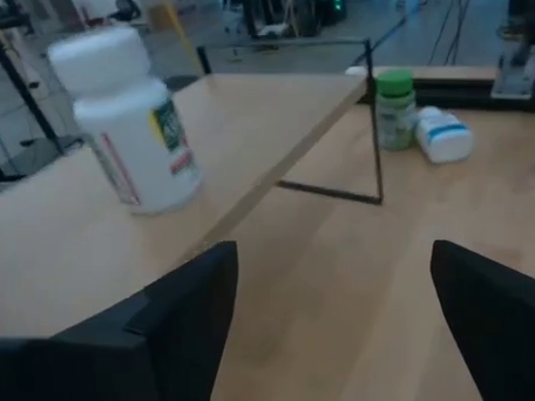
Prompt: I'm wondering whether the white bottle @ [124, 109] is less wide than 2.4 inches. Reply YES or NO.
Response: YES

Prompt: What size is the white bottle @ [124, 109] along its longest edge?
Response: I'd put the white bottle @ [124, 109] at 3.9 inches.

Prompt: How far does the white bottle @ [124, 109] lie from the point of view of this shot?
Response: The white bottle @ [124, 109] sits about 7.4 inches away.

